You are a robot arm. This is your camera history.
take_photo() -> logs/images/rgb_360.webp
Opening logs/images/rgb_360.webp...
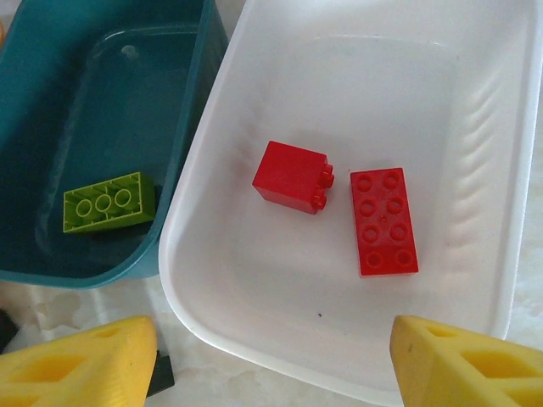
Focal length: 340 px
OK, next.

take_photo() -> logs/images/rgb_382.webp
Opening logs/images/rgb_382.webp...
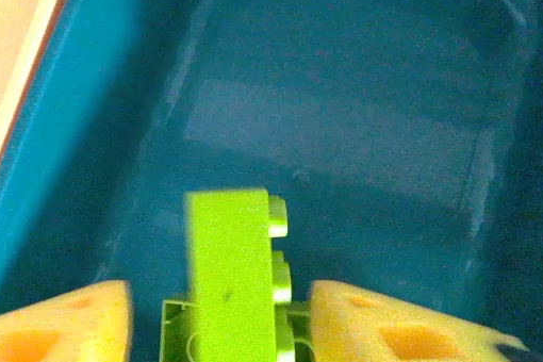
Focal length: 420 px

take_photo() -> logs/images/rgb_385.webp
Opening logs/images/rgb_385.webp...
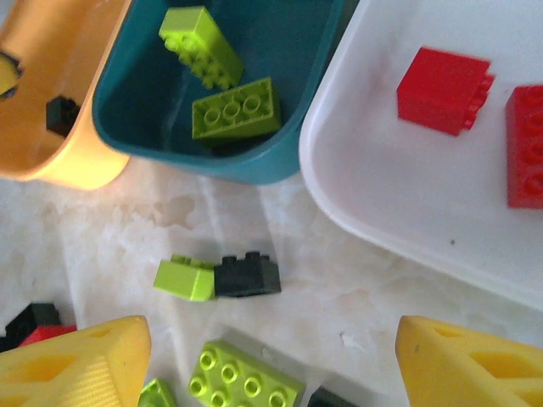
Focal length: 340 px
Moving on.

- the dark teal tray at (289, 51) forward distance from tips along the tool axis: 224 millimeters
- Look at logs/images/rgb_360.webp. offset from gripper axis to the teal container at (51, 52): left 184 millimeters, up 69 millimeters
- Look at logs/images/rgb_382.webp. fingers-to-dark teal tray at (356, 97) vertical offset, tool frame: up 16 millimeters
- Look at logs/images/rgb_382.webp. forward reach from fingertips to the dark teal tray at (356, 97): 92 millimeters
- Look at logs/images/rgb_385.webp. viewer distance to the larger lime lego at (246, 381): 185 millimeters
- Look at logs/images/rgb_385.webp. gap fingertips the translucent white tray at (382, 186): 142 millimeters
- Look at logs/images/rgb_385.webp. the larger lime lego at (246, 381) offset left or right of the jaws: left 14 millimeters
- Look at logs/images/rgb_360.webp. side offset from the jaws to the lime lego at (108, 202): left 121 millimeters
